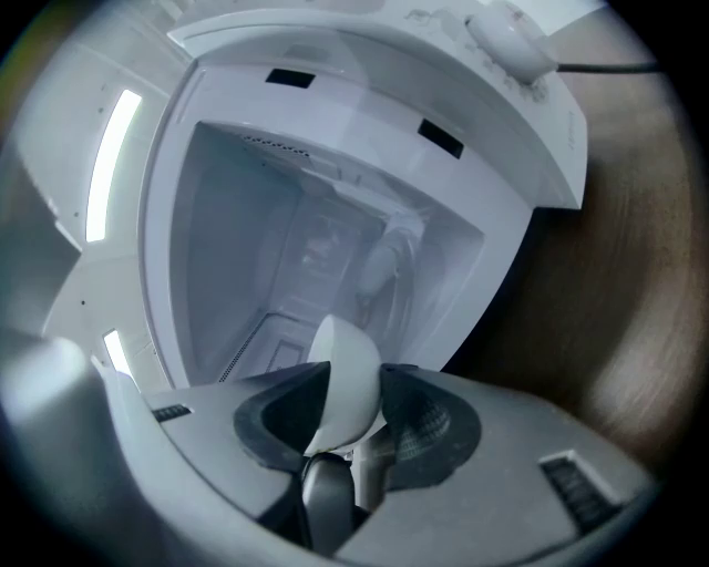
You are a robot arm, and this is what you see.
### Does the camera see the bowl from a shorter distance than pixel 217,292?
yes

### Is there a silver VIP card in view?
no

